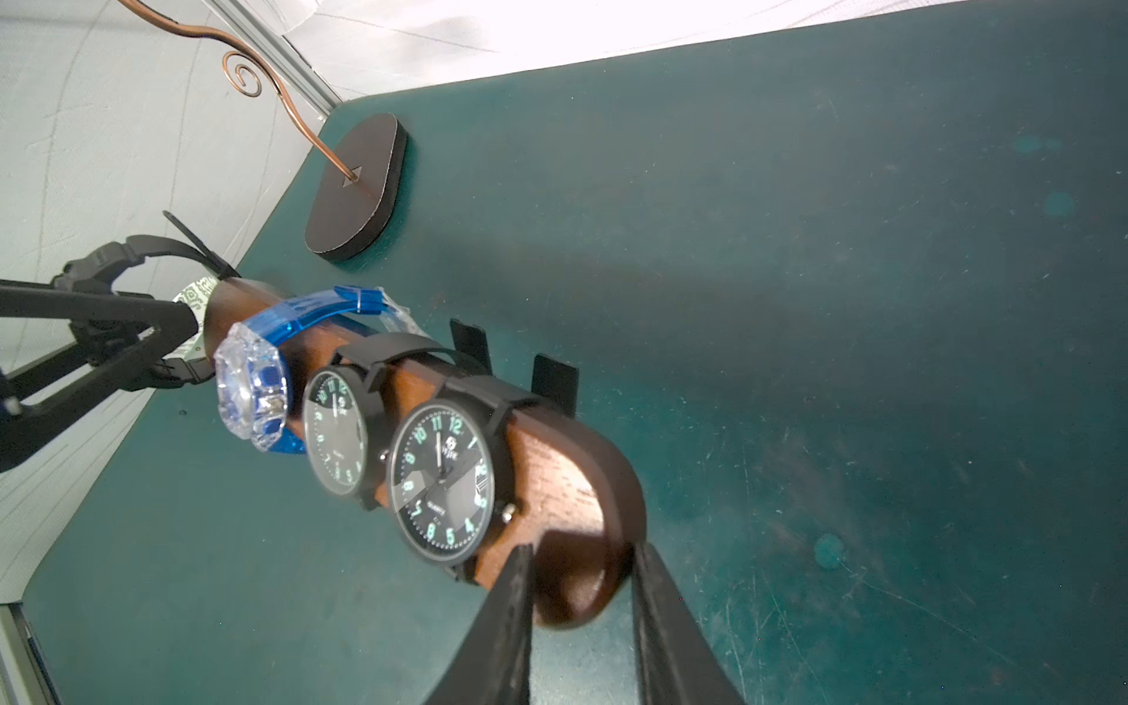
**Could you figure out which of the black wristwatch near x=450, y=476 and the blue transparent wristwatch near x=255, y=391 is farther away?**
The blue transparent wristwatch.

